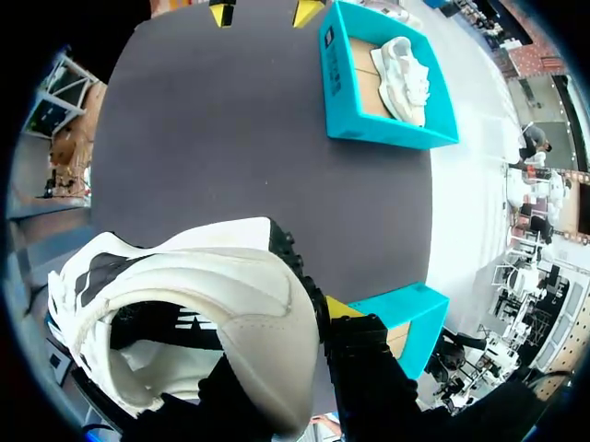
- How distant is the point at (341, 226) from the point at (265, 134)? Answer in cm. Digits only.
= 26.0
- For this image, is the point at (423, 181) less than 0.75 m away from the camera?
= yes
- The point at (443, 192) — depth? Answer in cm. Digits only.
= 60.2
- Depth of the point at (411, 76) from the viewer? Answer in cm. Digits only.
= 31.0
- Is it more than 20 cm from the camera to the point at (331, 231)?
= yes
